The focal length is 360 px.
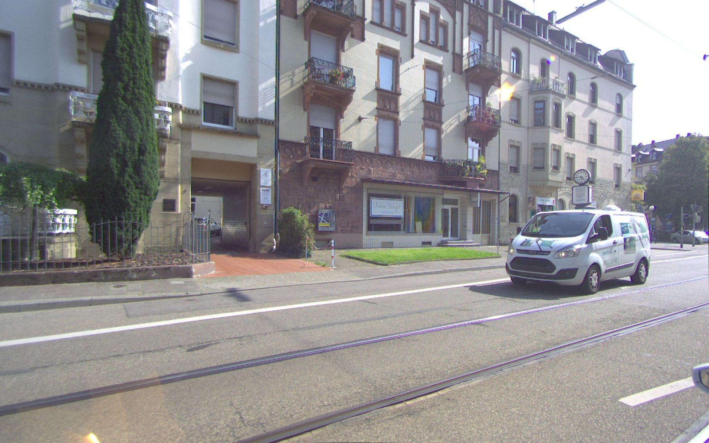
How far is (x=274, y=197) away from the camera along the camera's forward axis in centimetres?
1696

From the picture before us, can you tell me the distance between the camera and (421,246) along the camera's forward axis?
18.8 m

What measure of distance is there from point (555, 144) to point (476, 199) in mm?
9731

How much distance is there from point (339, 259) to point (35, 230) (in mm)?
9425

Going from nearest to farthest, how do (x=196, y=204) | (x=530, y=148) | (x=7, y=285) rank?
(x=7, y=285) → (x=530, y=148) → (x=196, y=204)

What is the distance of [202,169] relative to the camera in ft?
52.4

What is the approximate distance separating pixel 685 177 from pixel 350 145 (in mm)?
52104

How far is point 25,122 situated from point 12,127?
1.23 ft

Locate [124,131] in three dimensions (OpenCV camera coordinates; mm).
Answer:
(-5863, -2245, 9186)

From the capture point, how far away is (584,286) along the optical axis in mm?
8883

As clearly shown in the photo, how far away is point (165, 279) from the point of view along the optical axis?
9.03 m

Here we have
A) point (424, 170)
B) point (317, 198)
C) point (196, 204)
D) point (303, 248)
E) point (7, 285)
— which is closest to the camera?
point (7, 285)

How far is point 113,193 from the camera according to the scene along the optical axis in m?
9.00

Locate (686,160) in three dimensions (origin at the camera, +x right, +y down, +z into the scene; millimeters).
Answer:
(41555, -7732, 45846)

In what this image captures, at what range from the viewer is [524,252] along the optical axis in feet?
30.7

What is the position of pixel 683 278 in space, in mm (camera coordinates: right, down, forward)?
(9662, 1546, 10774)

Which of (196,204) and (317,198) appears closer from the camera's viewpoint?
(317,198)

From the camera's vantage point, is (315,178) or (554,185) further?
(554,185)

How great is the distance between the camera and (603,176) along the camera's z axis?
34731 mm

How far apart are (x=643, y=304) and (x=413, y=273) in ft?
19.3

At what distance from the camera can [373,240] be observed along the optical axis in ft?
66.1

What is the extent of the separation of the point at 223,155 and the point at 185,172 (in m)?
1.70

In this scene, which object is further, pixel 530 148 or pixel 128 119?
pixel 530 148
